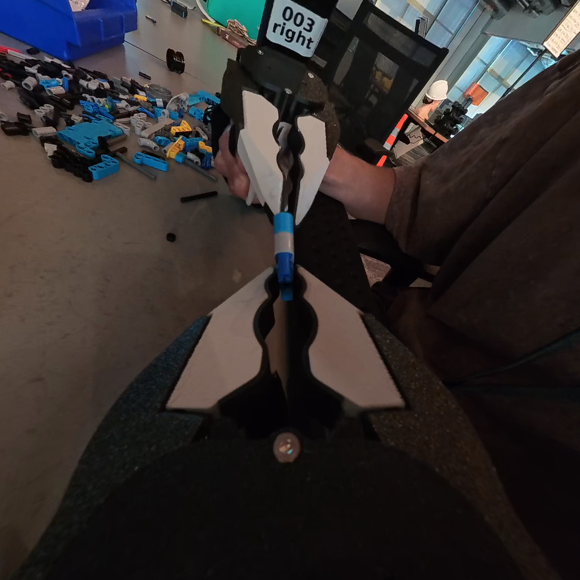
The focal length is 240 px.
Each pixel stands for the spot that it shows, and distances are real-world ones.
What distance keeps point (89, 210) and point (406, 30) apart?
4.720ft

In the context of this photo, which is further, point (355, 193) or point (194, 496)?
point (355, 193)

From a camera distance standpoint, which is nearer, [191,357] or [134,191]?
[191,357]

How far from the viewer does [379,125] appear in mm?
1135

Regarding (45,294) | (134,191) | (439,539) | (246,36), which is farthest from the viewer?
(246,36)

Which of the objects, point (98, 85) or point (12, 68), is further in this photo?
point (98, 85)

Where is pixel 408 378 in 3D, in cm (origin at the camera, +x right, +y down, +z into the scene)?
(3.4, 2.6, 7.1)

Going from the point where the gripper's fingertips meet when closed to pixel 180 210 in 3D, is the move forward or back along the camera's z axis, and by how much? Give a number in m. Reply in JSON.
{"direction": "forward", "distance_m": 0.091}

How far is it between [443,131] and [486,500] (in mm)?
3709

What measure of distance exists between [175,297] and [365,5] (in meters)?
1.55

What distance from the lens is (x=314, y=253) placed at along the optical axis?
0.861ft

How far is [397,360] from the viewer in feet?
0.25

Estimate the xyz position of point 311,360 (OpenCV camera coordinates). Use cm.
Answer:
(0.7, 2.2, 7.6)

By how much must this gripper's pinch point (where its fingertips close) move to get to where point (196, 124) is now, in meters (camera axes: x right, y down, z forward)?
(-0.141, -0.234, 0.214)

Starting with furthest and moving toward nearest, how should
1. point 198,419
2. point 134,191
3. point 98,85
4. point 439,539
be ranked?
1. point 98,85
2. point 134,191
3. point 198,419
4. point 439,539

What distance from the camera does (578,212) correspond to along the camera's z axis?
0.20 meters

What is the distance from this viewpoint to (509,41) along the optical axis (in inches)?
187.89

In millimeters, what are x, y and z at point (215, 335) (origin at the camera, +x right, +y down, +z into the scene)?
(-26, 16, 85)

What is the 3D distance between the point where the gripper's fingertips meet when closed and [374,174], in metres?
0.30

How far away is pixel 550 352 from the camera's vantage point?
198 mm

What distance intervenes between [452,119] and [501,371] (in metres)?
3.54

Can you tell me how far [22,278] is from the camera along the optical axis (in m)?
0.15

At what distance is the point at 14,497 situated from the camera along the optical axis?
0.10 meters

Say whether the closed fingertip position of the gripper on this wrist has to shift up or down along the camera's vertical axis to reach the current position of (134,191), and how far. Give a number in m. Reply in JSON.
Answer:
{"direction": "up", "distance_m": 0.081}

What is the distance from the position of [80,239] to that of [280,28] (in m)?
0.22

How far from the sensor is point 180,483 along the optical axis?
0.152ft

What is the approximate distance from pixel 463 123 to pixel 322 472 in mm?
5759
